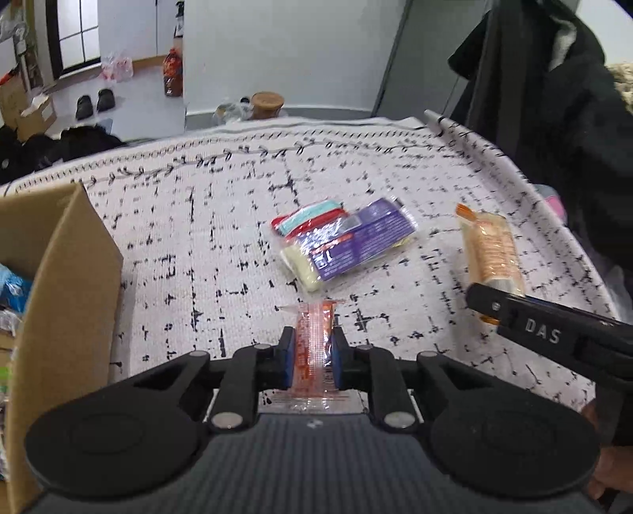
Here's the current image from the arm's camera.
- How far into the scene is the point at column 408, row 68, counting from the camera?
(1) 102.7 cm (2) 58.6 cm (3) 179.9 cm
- 1
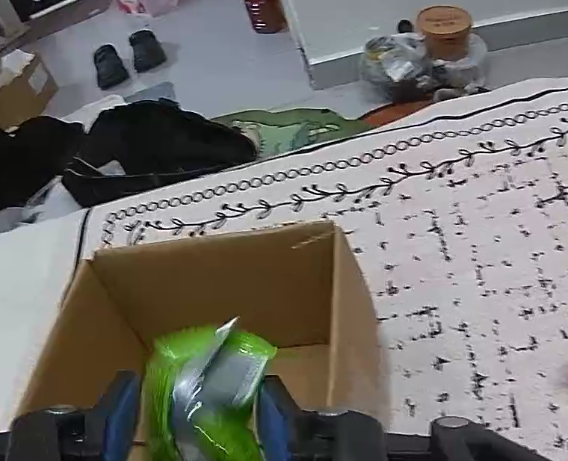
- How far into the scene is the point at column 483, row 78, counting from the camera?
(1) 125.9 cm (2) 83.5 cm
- 1
